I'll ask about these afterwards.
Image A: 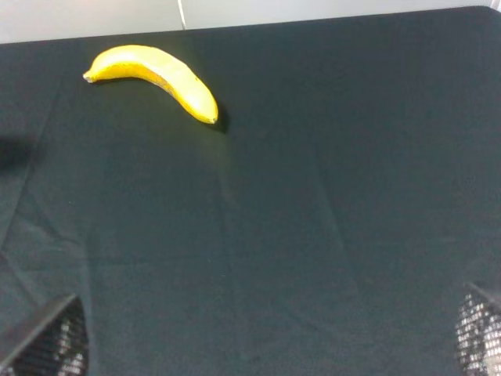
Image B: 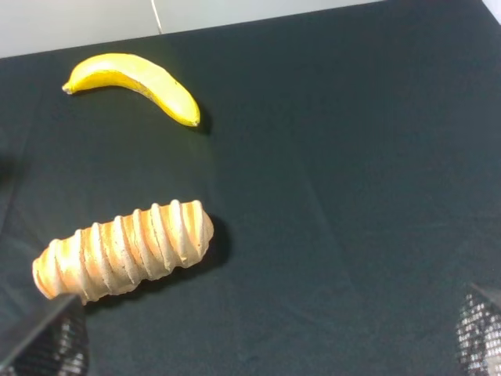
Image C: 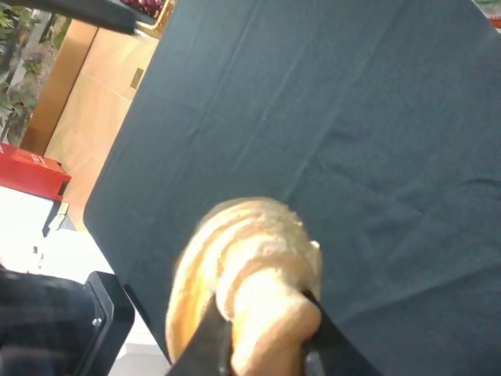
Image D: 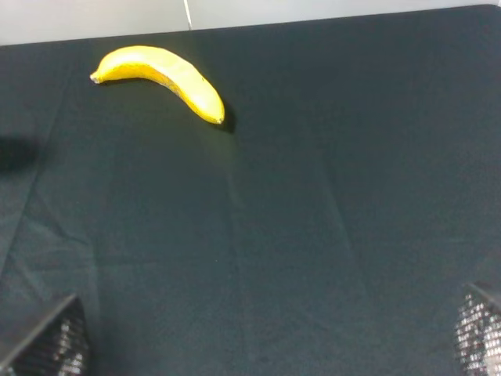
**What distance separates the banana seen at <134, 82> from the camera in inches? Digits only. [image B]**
20.8

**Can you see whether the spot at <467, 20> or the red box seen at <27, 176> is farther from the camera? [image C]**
red box seen at <27, 176>

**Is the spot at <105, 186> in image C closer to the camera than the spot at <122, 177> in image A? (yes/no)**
no

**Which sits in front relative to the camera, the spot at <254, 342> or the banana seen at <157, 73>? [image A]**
spot at <254, 342>

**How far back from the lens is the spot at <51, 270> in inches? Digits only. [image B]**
14.5

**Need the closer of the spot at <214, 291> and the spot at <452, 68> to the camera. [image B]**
spot at <214, 291>

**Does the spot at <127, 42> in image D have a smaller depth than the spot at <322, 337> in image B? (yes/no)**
no

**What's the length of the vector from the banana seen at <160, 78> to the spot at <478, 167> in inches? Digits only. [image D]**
13.6

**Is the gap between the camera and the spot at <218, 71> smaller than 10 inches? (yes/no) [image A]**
no

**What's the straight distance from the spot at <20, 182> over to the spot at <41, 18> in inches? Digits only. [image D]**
10.6

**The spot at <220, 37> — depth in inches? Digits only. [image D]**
25.1

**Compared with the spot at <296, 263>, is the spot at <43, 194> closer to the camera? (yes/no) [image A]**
no

